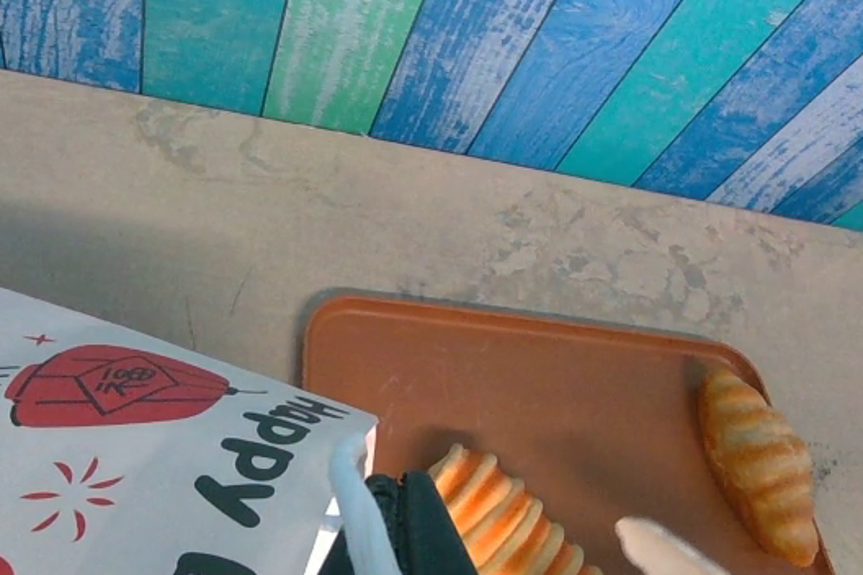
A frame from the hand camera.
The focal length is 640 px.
Planning a pinch grasp on the orange-brown roll located at x=759, y=458: how wide is it?
A: 0.06 m
B: 0.10 m
=> A
Checking: how far is the orange-brown roll located at x=759, y=458 from my camera right now?
A: 2.06 m
B: 0.44 m
C: 0.20 m
D: 0.95 m
=> B
What's the depth of the croissant located at x=522, y=548 in this frame?
A: 0.16 m
B: 0.33 m
=> B
what is distance between the croissant located at x=522, y=548 and the tray located at x=522, y=384
A: 0.14 m
B: 0.09 m
C: 0.03 m
D: 0.05 m
=> A
Tell me how far into the scene the tray located at x=522, y=384 sits, measured from the camera.
A: 4.57 m
B: 2.11 m
C: 0.98 m
D: 0.45 m
=> D
